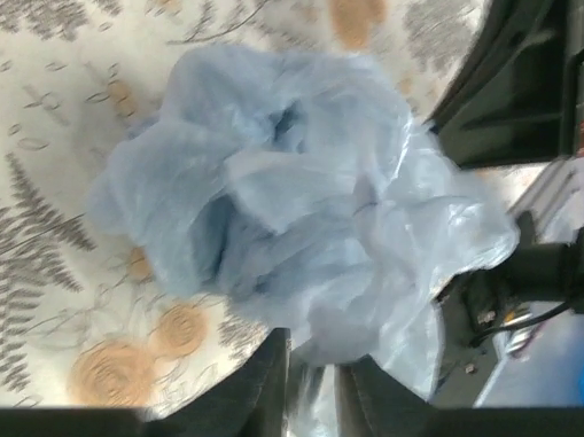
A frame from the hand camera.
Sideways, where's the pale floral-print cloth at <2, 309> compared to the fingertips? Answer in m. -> Estimate: 0.123 m to the left.
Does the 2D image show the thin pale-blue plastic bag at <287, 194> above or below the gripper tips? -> In the 2D image, the thin pale-blue plastic bag at <287, 194> is above the gripper tips.
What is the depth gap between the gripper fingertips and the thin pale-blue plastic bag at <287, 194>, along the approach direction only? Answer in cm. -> It's 3.8 cm.
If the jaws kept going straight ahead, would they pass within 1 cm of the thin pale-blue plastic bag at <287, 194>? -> No.
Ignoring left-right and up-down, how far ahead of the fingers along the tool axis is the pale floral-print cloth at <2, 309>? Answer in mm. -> Approx. 30 mm.
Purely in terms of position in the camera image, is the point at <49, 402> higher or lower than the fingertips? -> In the camera image, the point at <49, 402> appears lower than the fingertips.
